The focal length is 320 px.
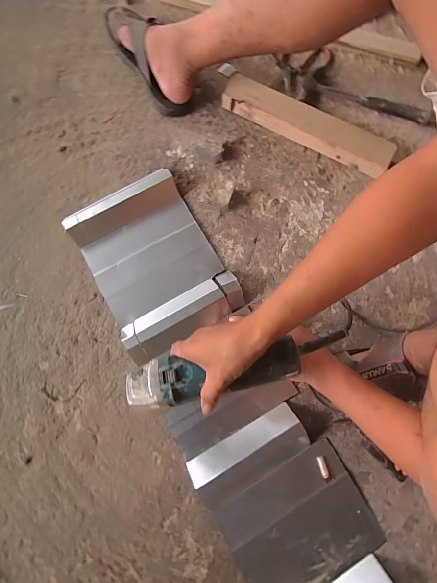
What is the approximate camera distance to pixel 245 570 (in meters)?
0.49

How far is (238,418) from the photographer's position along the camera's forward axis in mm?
534

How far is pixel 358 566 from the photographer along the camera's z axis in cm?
48.5

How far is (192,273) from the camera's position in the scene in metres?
0.59

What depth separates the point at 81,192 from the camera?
0.63 meters

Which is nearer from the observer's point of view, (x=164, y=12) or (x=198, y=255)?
(x=198, y=255)

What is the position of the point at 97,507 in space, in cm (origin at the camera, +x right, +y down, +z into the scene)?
(-19.2, 34.2, 50.2)

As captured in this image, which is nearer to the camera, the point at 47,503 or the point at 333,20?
the point at 333,20

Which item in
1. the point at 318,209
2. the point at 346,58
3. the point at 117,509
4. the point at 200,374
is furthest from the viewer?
the point at 346,58

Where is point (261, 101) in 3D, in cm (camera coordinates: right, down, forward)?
(8.6, -37.6, 62.6)

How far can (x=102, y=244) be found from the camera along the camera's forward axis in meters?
0.60

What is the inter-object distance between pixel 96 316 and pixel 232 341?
0.31m

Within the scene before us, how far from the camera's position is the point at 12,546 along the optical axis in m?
0.49

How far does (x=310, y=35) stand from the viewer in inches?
17.47

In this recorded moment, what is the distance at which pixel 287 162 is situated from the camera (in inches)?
25.56

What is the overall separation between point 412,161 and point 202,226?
0.38 m

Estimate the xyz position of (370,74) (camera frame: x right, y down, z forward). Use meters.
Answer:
(0.341, -0.488, 0.711)

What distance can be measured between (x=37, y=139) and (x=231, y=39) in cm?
42.9

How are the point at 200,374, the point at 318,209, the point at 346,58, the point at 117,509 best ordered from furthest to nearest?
1. the point at 346,58
2. the point at 318,209
3. the point at 117,509
4. the point at 200,374

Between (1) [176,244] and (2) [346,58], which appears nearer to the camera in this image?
(1) [176,244]

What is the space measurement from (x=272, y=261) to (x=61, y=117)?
53.4 centimetres

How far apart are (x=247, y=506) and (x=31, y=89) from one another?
91.7 centimetres

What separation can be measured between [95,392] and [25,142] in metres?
0.53
